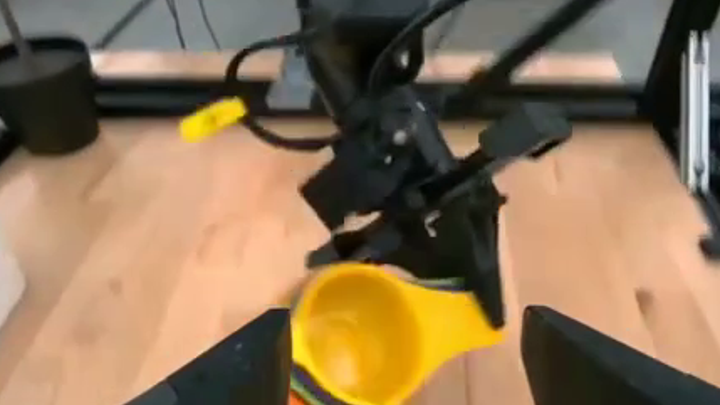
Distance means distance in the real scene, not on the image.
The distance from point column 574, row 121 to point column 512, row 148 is 402 millimeters.
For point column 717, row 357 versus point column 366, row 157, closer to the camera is point column 366, row 157.
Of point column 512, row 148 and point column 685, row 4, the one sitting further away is point column 685, row 4.
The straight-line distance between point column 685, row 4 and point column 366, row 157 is 441 millimeters.
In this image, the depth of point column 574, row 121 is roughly 629 millimeters.
